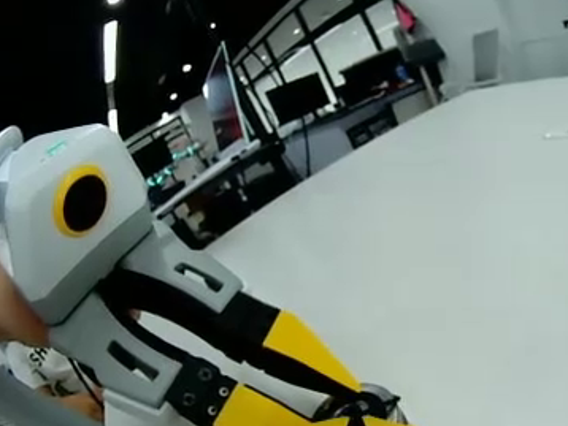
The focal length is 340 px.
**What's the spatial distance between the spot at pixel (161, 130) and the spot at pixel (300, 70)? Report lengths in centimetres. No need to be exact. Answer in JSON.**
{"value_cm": 209}

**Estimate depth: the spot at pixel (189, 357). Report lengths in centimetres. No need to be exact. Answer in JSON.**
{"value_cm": 12}

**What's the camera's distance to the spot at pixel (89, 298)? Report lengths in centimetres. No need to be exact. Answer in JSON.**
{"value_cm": 13}

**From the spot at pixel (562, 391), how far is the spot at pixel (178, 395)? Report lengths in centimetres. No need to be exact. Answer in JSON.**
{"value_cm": 16}

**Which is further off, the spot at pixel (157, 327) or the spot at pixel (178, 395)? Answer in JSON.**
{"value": "spot at pixel (157, 327)"}

